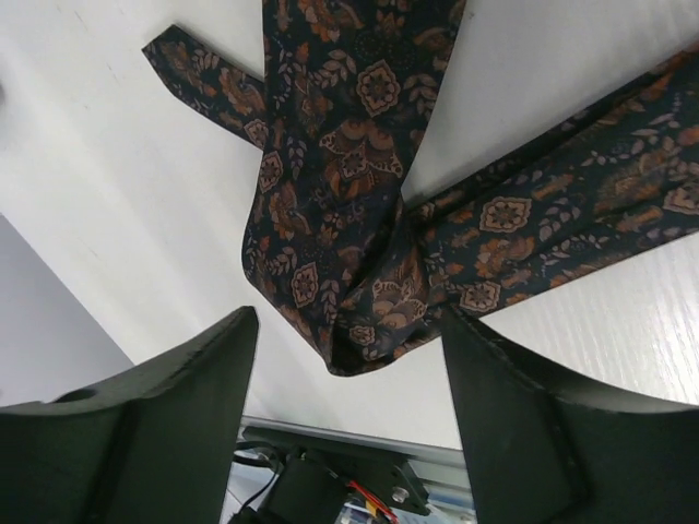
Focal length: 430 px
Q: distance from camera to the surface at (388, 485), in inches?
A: Roughly 13.9 inches.
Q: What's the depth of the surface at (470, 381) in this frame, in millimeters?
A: The depth is 116 millimeters.
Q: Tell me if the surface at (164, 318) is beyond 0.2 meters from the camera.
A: yes
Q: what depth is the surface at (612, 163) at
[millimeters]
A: Close to 130 millimeters.
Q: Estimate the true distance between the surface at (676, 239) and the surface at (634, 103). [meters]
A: Best guess: 0.050 meters.
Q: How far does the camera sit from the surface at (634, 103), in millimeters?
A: It's roughly 121 millimeters from the lens.
